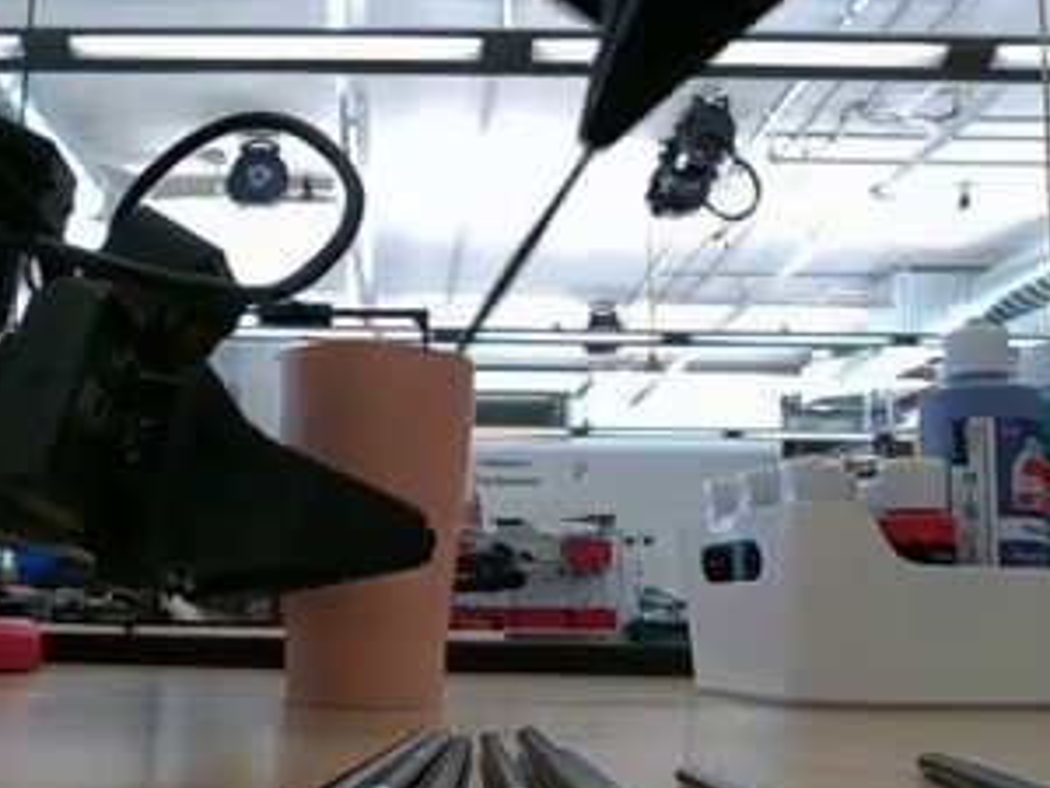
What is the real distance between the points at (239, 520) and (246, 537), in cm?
0.6
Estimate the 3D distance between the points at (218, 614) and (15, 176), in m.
0.16
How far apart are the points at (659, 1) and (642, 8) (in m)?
0.009
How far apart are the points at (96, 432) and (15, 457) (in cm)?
3.2
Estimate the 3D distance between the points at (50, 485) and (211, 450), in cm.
7.1
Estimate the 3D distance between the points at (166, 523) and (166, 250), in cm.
9.3
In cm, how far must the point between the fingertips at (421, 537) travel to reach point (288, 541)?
4.3
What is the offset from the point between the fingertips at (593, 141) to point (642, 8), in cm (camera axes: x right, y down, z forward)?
1.3, -4.0, -2.1
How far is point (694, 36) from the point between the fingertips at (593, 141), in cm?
4.9
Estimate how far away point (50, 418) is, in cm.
26.5
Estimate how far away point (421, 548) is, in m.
0.35
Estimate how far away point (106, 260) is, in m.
0.35
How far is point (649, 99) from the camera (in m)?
0.41
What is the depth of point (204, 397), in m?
0.32
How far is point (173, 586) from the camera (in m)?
0.41
